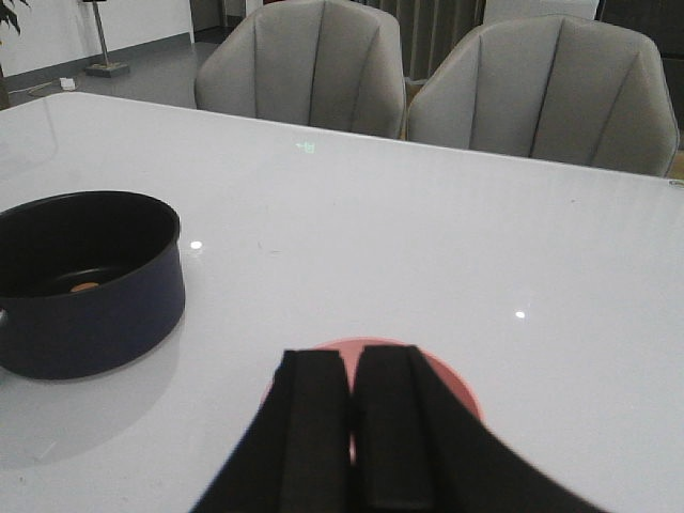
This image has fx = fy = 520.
> How far back from the lens is the spot at pixel (440, 130), in inches? Roughly is fine.
42 inches
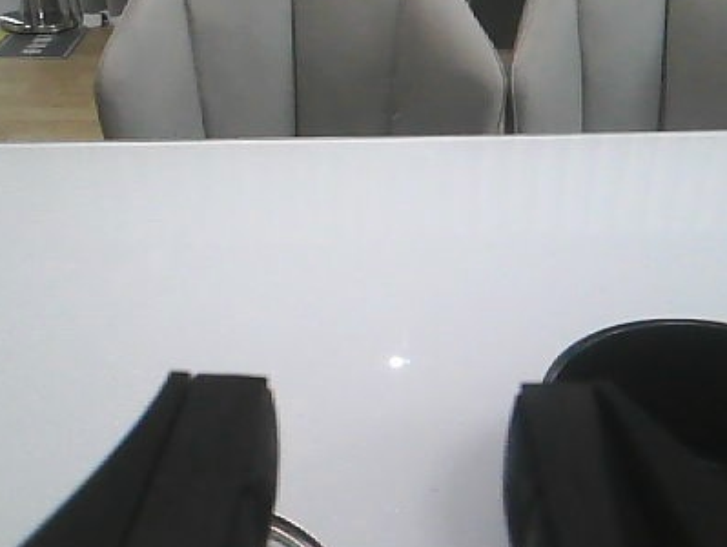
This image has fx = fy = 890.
> How far back from the lens is the spot at pixel (175, 230), in inches? Roughly is fine.
28 inches
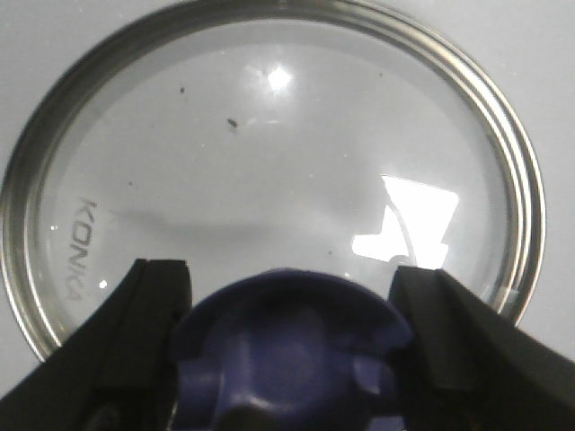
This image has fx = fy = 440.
> How far back from the lens is the spot at pixel (259, 382), in inches? Roughly is fine.
4 inches
